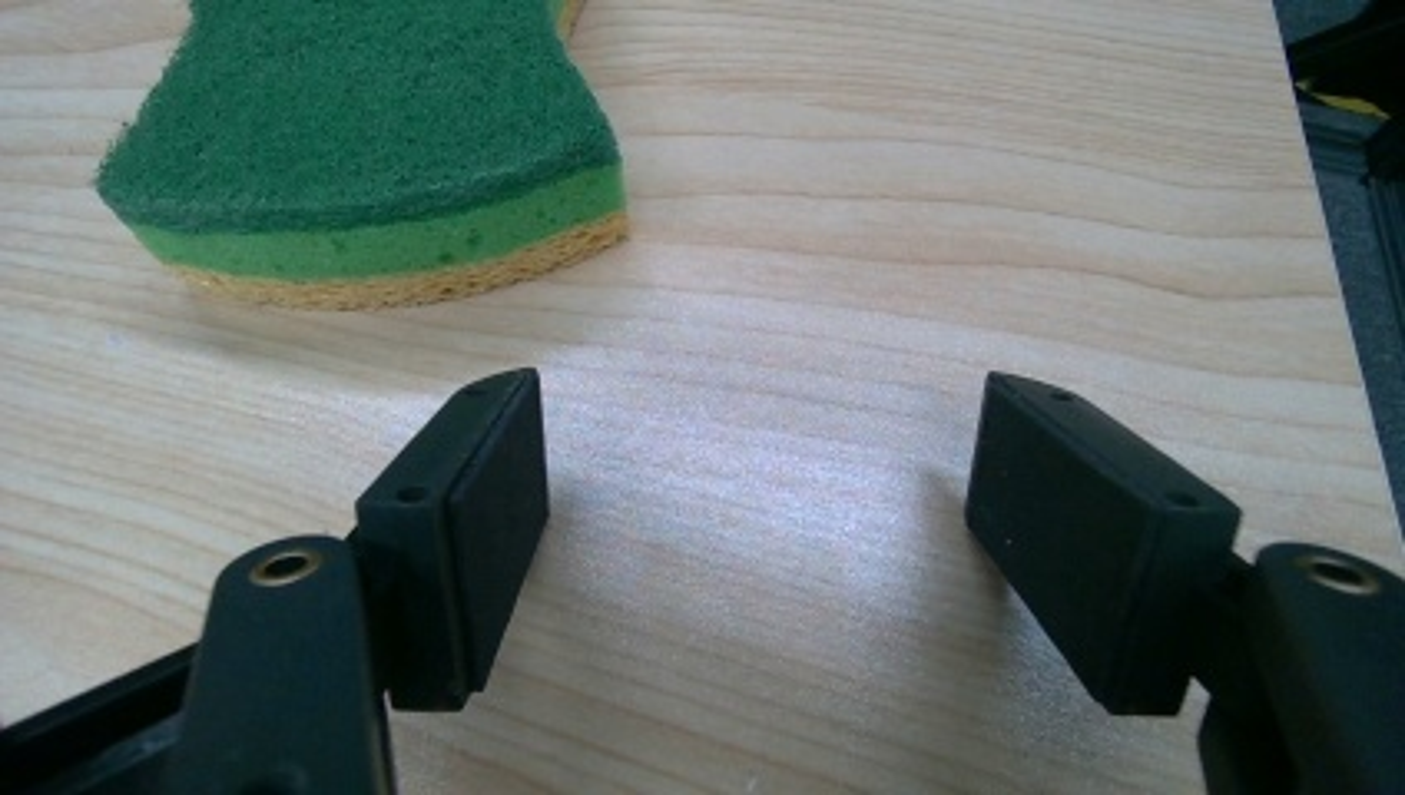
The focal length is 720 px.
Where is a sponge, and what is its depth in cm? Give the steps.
Pixel: (362, 160)
Edge pixels: (111, 154), (618, 154)
Size in the image = 618 - 111 = 507 px
Actual size ≈ 7.4 cm
Distance from the camera = focal length · actual size / size in the image = 720 · 7.4 / 507 = 10.5 cm
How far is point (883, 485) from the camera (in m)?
0.111
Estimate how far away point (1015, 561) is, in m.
0.085
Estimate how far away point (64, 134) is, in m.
0.144
